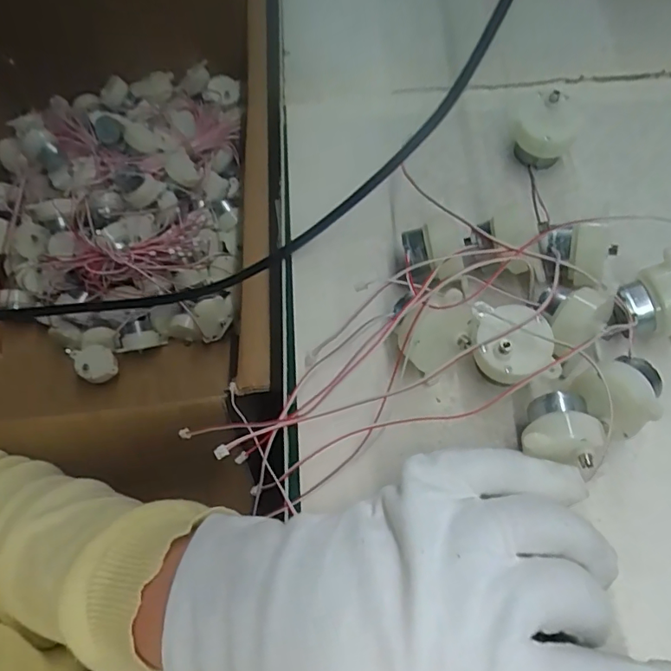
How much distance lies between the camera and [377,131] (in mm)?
346

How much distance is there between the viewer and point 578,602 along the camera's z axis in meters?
0.148

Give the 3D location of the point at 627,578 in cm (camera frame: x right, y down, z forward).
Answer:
(11.6, 9.7, 18.7)

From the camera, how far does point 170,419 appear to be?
0.307 metres

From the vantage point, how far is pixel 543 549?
0.525ft

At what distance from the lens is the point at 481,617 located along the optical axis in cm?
14.3

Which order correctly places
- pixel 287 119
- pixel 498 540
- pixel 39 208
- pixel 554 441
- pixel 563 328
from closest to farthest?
pixel 498 540
pixel 554 441
pixel 563 328
pixel 287 119
pixel 39 208

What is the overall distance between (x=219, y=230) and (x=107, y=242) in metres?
0.095

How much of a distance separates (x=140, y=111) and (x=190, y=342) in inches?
9.46

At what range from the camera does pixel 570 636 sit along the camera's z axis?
150 millimetres

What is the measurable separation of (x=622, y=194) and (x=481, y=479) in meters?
0.184

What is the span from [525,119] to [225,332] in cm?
32.1

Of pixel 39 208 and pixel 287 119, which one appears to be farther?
pixel 39 208

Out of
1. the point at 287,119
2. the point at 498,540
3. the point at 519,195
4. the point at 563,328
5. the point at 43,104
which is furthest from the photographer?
the point at 43,104

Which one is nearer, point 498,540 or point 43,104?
point 498,540

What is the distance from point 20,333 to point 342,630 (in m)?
0.461

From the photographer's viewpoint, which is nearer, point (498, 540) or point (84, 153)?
point (498, 540)

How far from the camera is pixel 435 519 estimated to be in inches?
6.45

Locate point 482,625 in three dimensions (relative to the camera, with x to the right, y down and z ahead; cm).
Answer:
(4.3, 8.6, 14.1)

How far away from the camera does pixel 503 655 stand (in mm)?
137

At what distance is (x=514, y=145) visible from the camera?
0.286 metres

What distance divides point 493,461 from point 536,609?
52 millimetres

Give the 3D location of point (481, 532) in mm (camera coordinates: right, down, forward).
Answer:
(48, 65, 161)
